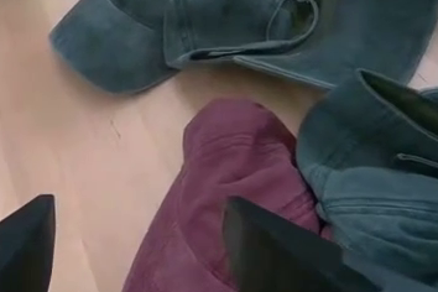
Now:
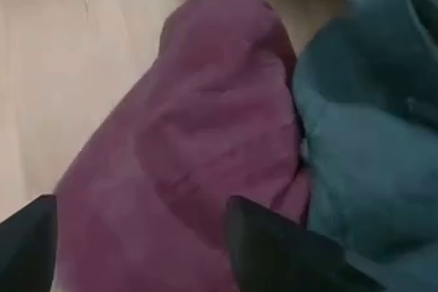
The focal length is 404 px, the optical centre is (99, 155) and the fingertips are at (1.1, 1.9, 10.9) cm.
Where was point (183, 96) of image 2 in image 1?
[211, 188]
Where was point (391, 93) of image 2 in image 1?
[383, 154]
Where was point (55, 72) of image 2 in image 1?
[103, 190]
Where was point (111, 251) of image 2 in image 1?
out of view
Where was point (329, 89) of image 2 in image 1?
[329, 160]
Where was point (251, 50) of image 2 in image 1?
[255, 141]
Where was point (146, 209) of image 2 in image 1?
[205, 289]
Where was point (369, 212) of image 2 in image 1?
[388, 252]
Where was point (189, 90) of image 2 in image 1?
[215, 183]
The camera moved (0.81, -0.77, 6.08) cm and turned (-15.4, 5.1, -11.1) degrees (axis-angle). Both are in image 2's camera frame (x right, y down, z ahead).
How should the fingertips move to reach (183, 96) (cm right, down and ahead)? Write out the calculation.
In image 1: (211, 188)
Lens distortion: small
With the camera's turn undone = (211, 188) rotated by (15.4, -5.1, 11.1) degrees = (176, 97)
Shift in x = 176 − 183 = -7 px, too small to triangulate
Depth ≈ 22.1 cm
Right of the camera = (x − centre x) × depth ÷ focal length = (183 − 99) × 22.1 ÷ 404 = 4.6 cm
Down from the camera = (y − centre y) × depth ÷ focal length = (96 − 155) × 22.1 ÷ 404 = -3.2 cm
From the fingertips = (right, down, depth) − fingertips = (4.6, -3.2, 22.1) − (1.1, 1.9, 10.9) = (3.5, -5.1, 11.2) cm
Between the fingers? no
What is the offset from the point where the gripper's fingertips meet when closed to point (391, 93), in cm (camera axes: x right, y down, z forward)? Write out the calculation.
In image 1: (383, 154)
Lens distortion: small
With the camera's turn undone = (383, 154) rotated by (15.4, -5.1, 11.1) degrees = (342, 97)
Shift in x = 342 − 391 = -49 px
Pixels from centre = 342 − 99 = 243 px
Depth = (focal length × move right − pixels from centre × move ahead) ÷ shift = (404 × 0.81 − 243 × 6.08) ÷ (-49) = (327.24 − 1477.44) ÷ (-49) = -1150.2 ÷ (-49) = 23.5 cm
Right of the camera ≈ 17.2 cm
Down from the camera ≈ -3.7 cm
From the fingertips = (right, down, depth) − fingertips = (17.2, -3.7, 23.5) − (1.1, 1.9, 10.9) = (16.1, -5.6, 12.6) cm
Between the fingers? no
